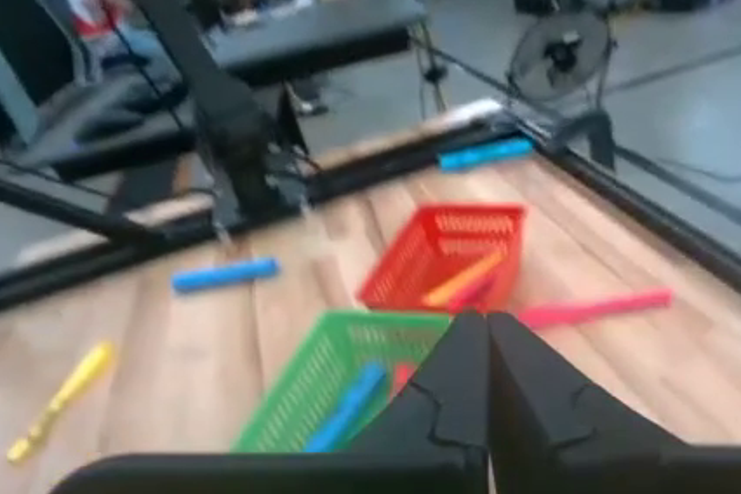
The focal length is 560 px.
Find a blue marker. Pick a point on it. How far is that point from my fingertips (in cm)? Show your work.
Where the fingertips would meet: at (484, 336), depth: about 10.9 cm
Blue marker: at (251, 270), depth: about 62.0 cm
Ahead = object depth - fingertip depth = 62.0 - 10.9 = 51.1 cm
Right of the fingertips: about -20.7 cm
Down from the fingertips: about 1.5 cm
Distance = sqrt(ahead^2 + right^2 + down^2) = sqrt(51.1^2 + (-20.7)^2 + 1.5^2) = 55.2 cm
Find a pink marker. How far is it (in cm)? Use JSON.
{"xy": [567, 313], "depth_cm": 46.8}
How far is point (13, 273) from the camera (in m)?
0.723
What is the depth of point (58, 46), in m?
5.111
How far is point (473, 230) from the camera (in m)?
0.554
